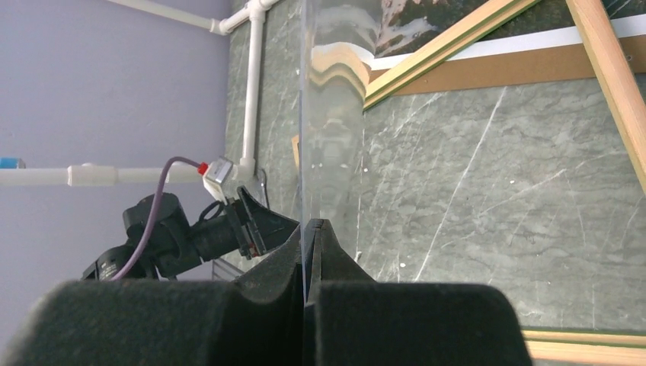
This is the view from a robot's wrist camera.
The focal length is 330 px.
Query: What's the depth of the spot at pixel x=381, y=278 in this frame? Round it.
Result: 0.46 m.
Query: Estimate depth: the spot at pixel x=196, y=201. Round it.
Result: 0.86 m.
Query: What distance is the spot at pixel x=595, y=258 from the camera at? Round it.
Result: 0.28 m.
Query: What's the depth of the spot at pixel x=33, y=104 in this frame? Round it.
Result: 0.65 m.
Query: Is the spot at pixel x=190, y=274 nearer the camera than the spot at pixel x=213, y=235 is? Write 1 for yes and 0 for no.
Result: 0
Query: How far into the scene is the spot at pixel x=195, y=16, counting from the camera? Round it.
Result: 0.80 m.
Query: how far apart the spot at pixel x=33, y=104 and the spot at pixel x=381, y=278
Round it.
Result: 0.75 m.
